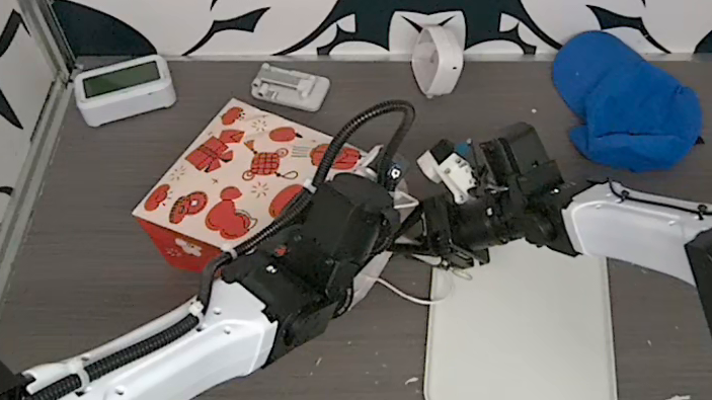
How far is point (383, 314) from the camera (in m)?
0.935
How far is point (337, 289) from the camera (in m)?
0.671
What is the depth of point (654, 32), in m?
1.248
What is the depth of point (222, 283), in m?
0.592
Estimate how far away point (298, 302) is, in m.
0.598
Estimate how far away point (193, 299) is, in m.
0.566
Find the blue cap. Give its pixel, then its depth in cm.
(619, 100), 112.2 cm
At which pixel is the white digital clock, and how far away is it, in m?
(103, 95), 1.120 m
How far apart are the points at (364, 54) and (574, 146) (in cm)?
38.5
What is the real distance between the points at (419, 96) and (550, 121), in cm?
20.0
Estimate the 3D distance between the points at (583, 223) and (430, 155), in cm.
25.8
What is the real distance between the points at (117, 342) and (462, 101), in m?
0.748
